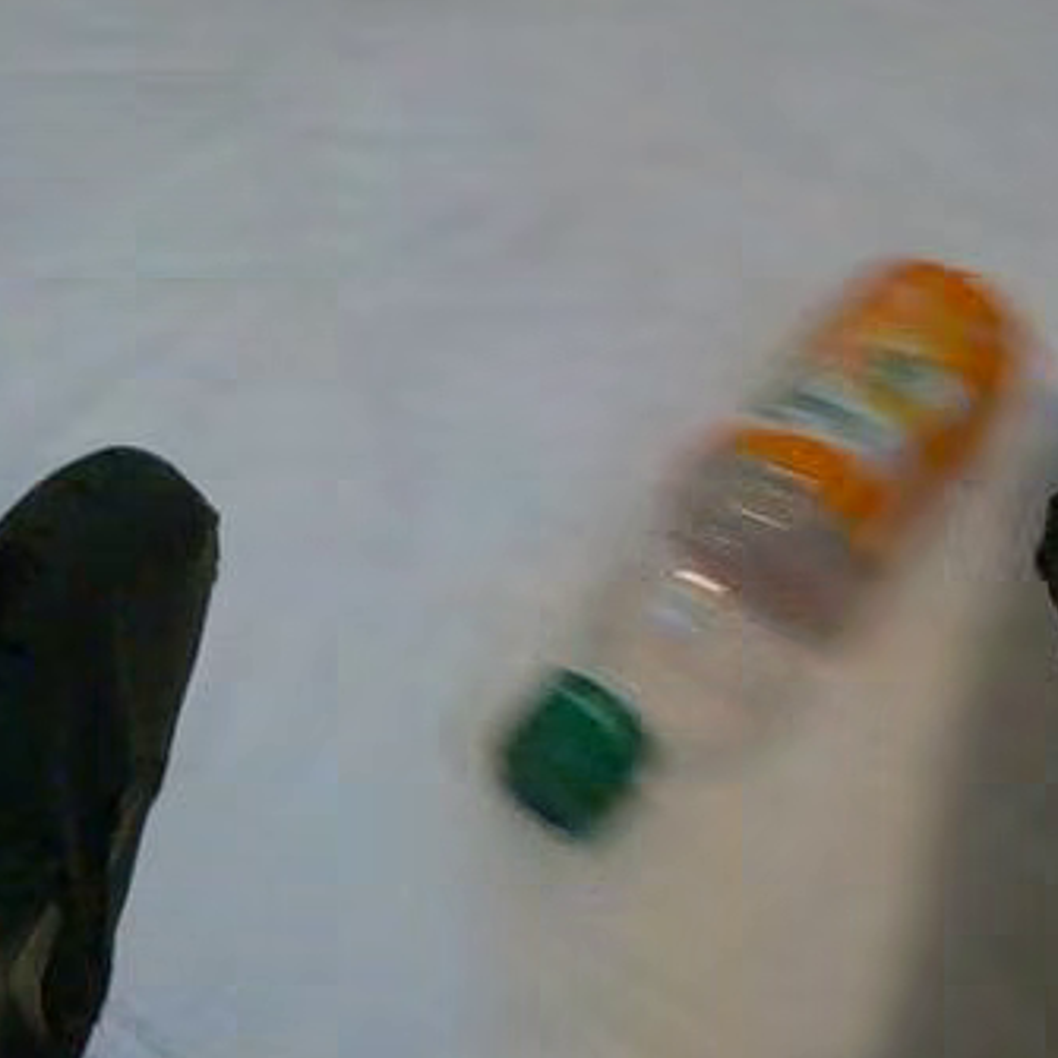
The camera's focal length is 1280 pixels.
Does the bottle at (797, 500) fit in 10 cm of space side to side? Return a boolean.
true
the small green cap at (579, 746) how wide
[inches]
1.1 in
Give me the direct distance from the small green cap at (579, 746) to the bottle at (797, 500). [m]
0.082 m
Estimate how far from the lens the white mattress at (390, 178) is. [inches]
17.0 in
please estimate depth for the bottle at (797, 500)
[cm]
30.7 cm
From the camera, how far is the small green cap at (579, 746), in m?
0.270 m
